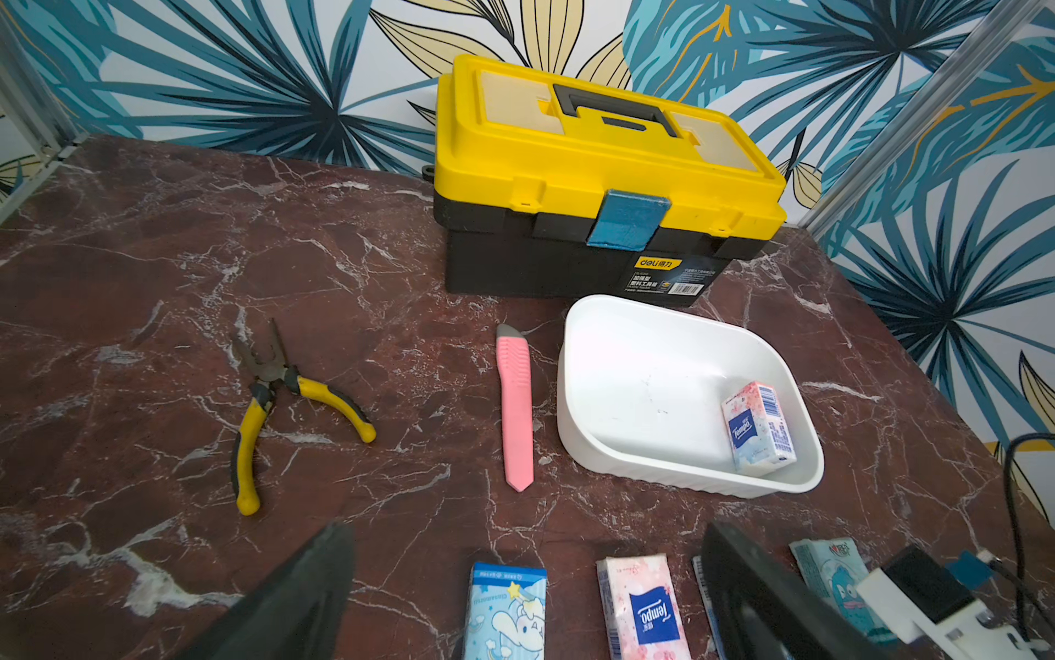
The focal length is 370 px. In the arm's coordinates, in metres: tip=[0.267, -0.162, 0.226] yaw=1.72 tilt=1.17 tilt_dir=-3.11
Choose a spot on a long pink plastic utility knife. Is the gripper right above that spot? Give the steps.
Long pink plastic utility knife: at (514, 406)
Spot straight below the gripper: (440, 610)
Error right in the image ≈ 0.045 m
Error up in the image ≈ 0.146 m
Image right, in the arm's axes = (cos(yaw), sin(yaw)) = (cos(1.72), sin(1.72)) = (-0.149, 0.989)
Image up, in the arm's axes = (-sin(yaw), cos(yaw)) = (-0.989, -0.149)
Move = error right · image right + error up · image up = 0.045 · (-0.149, 0.989) + 0.146 · (-0.989, -0.149) = (-0.151, 0.023) m
Target = tip + move = (0.267, -0.162) + (-0.151, 0.023) = (0.116, -0.139) m
Distance to move = √((-0.151)² + 0.023²) = 0.153 m
Lined up (within 0.02 m)? 0.153 ≥ 0.02, so no
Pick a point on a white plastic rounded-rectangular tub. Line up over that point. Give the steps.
White plastic rounded-rectangular tub: at (656, 366)
Spot straight below the gripper: (440, 610)
Error right in the image ≈ 0.213 m
Error up in the image ≈ 0.218 m
Image right, in the arm's axes = (cos(yaw), sin(yaw)) = (cos(1.72), sin(1.72)) = (-0.149, 0.989)
Image up, in the arm's axes = (-sin(yaw), cos(yaw)) = (-0.989, -0.149)
Move = error right · image right + error up · image up = 0.213 · (-0.149, 0.989) + 0.218 · (-0.989, -0.149) = (-0.247, 0.178) m
Target = tip + move = (0.267, -0.162) + (-0.247, 0.178) = (0.020, 0.016) m
Distance to move = √((-0.247)² + 0.178²) = 0.304 m
Lined up to begin with (within 0.02 m)? 0.304 ≥ 0.02, so no
